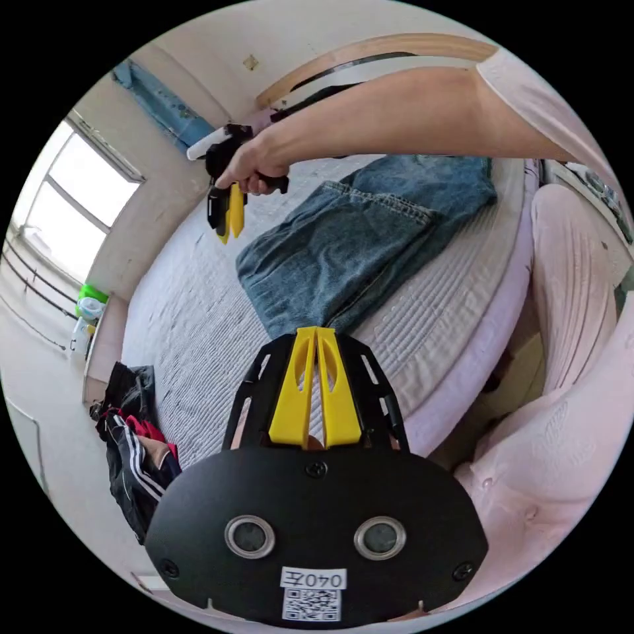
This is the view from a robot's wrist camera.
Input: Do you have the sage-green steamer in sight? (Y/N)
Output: N
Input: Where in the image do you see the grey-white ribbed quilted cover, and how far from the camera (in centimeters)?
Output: <198, 317>, 43 cm
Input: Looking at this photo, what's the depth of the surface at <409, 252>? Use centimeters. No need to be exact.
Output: From where the picture was taken, the surface at <409, 252> is about 22 cm away.
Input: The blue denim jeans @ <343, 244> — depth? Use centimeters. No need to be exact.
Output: The camera is separated from the blue denim jeans @ <343, 244> by 25 cm.
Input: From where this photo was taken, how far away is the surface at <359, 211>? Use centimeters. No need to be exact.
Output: Measured from the camera, the surface at <359, 211> is 27 cm away.
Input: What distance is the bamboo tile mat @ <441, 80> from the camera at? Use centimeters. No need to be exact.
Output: I can't answer that: there isn't a bamboo tile mat in the photo.
